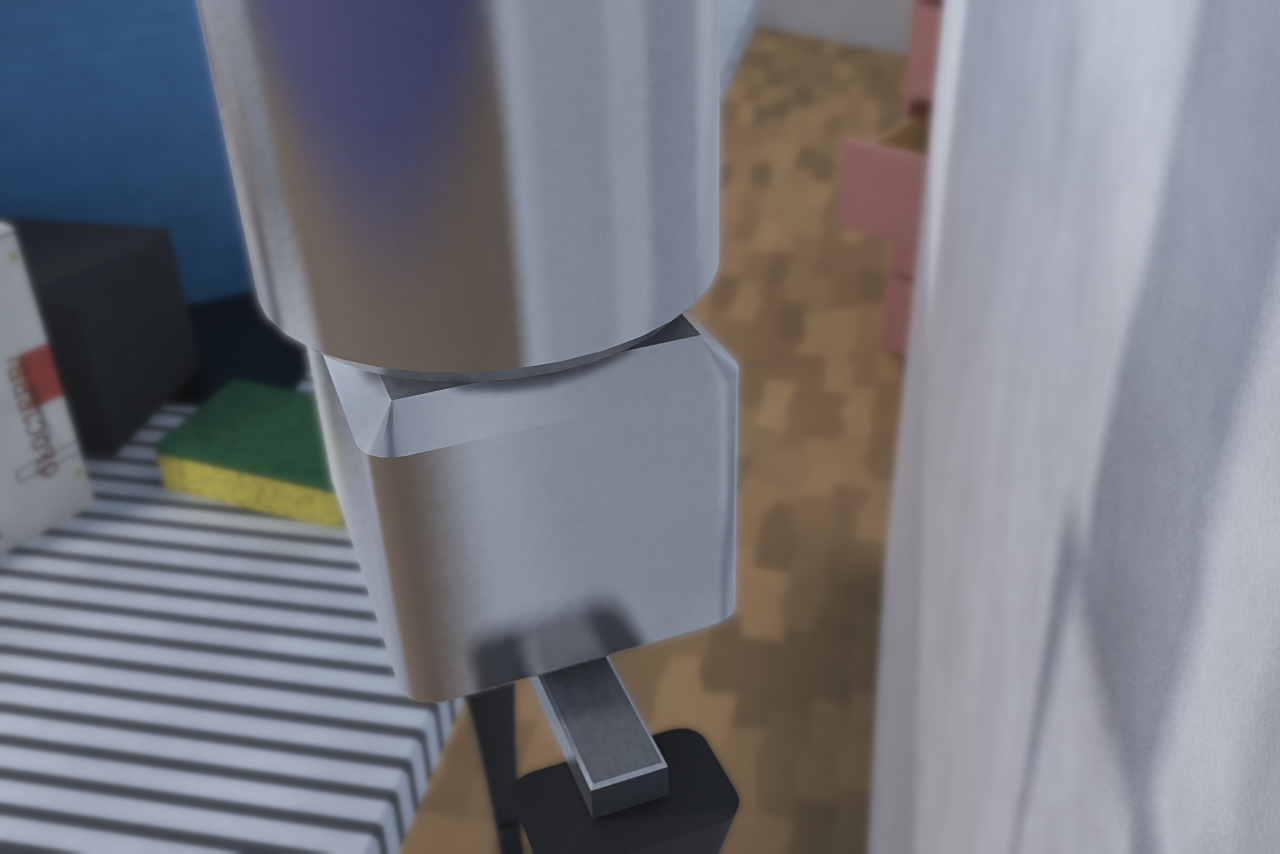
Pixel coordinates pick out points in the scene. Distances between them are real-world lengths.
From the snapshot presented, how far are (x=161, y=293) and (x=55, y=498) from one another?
0.442 ft

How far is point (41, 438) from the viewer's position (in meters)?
0.605

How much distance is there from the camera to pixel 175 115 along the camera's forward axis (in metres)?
0.760

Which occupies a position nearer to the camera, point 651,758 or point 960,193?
point 651,758

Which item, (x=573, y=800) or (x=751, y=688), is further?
(x=751, y=688)

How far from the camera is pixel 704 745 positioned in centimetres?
17.0

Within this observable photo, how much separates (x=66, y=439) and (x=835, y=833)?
1.077m

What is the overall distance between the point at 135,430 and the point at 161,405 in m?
0.027

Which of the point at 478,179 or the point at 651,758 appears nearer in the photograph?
the point at 478,179

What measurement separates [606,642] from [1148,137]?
13.7cm

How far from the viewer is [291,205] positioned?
139 mm

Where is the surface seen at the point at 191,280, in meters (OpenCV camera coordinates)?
(-0.280, -0.092, 0.812)

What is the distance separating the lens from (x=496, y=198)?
0.133 m

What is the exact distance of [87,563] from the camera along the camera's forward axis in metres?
0.602

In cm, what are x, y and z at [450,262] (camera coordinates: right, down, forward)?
(-2.0, -1.7, 13.7)

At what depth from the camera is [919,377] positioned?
1192 mm

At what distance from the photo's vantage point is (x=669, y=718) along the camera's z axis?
161.6cm

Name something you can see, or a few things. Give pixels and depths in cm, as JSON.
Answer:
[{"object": "sponge", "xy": [254, 454], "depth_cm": 62.6}]
